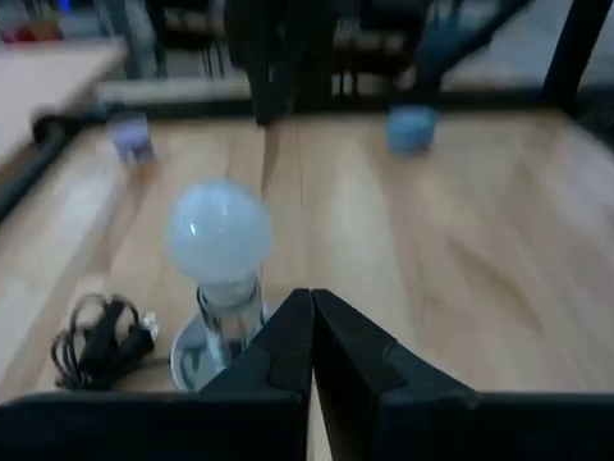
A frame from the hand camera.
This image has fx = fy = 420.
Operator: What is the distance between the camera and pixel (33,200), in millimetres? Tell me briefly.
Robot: Its depth is about 466 mm.
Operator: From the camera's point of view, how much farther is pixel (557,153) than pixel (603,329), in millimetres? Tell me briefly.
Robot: The gap is 218 mm.
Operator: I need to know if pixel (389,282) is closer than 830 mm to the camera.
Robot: yep
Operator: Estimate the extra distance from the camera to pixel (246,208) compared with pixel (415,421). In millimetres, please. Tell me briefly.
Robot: About 171 mm further away.
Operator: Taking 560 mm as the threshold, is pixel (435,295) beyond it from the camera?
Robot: nope
